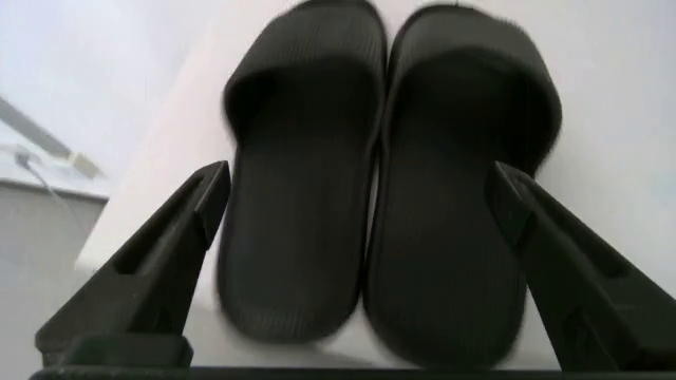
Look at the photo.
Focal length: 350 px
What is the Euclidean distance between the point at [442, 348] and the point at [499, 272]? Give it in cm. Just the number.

5.0

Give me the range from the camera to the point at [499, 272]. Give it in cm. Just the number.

18.0

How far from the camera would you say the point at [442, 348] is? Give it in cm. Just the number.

16.6

